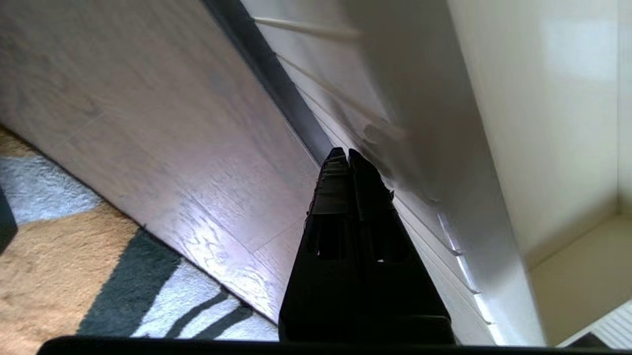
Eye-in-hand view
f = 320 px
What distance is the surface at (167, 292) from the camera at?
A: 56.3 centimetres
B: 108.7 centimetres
A
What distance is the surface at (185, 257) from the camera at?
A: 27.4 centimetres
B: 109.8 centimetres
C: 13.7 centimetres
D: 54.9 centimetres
D
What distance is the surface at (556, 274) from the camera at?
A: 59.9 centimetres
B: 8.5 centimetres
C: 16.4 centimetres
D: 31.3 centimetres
D
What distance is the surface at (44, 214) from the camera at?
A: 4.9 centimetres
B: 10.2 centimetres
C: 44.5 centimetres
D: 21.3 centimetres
C
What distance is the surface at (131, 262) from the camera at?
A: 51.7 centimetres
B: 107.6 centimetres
A
